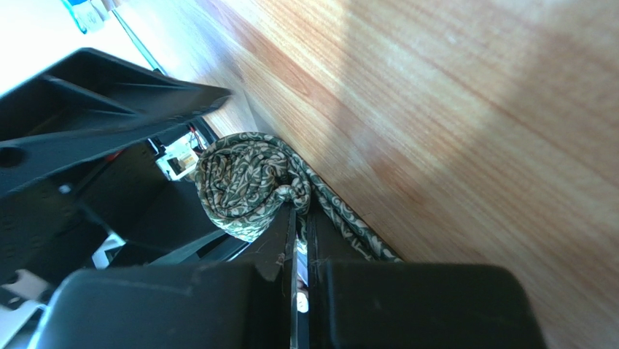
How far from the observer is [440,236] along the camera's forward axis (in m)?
0.074

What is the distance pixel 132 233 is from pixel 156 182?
0.035 metres

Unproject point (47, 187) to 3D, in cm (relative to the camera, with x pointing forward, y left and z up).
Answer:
(14.7, 12.5, -0.6)

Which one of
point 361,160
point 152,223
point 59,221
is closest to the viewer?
point 361,160

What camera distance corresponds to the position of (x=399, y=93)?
0.177 ft

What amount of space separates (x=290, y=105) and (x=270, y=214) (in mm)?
48

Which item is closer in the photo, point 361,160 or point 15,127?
point 361,160

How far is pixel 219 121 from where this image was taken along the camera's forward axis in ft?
0.922

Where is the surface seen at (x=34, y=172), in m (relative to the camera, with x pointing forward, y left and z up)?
(0.119, 0.106, 0.001)

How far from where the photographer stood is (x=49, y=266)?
0.155m

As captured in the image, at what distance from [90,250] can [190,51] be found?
5.09 inches

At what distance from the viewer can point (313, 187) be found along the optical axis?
131mm

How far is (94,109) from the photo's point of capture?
133mm

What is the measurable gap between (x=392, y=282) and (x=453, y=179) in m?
0.031

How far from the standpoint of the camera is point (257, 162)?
0.451 ft

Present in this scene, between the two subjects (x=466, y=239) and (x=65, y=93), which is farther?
(x=65, y=93)

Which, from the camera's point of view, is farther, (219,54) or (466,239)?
(219,54)

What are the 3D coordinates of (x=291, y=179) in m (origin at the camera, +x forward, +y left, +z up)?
(0.136, 0.008, -0.002)

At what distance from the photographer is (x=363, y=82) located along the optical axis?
6.1 cm

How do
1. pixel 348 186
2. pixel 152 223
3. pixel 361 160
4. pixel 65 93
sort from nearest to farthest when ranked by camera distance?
pixel 361 160 < pixel 348 186 < pixel 65 93 < pixel 152 223

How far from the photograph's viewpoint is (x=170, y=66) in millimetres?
363

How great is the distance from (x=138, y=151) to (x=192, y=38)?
0.077m

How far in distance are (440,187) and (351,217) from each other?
57mm
